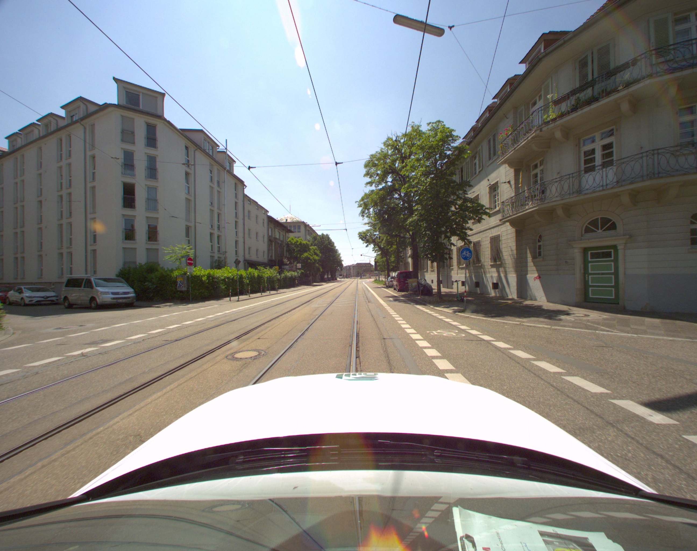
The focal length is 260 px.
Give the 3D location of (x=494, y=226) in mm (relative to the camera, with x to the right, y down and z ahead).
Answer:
(9080, -3010, 16813)

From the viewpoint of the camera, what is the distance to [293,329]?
7640mm

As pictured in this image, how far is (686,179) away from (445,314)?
8.53 meters

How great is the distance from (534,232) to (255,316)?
1405 cm

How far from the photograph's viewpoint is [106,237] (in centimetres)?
2154

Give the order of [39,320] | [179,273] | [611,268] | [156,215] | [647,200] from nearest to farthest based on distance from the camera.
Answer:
[647,200]
[611,268]
[39,320]
[179,273]
[156,215]

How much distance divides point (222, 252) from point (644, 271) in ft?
117

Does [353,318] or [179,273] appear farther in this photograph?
[179,273]

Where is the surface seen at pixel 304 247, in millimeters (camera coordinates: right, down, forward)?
(-10460, -5518, 55931)

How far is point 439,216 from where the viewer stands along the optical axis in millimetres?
15212

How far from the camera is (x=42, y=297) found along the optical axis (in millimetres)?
19065

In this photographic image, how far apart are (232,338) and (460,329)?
20.5ft

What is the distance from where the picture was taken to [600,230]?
1068 centimetres

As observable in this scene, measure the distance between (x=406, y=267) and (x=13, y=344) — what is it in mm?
44703

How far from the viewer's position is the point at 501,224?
16.0m

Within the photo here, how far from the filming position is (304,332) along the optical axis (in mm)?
7191

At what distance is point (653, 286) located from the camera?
9332 millimetres

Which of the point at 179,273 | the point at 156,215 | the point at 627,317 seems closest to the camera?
the point at 627,317

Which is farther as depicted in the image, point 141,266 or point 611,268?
point 141,266

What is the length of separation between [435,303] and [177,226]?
79.3 feet

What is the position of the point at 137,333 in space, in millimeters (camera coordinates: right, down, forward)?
(-6302, 1706, 7624)

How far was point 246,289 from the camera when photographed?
83.5ft
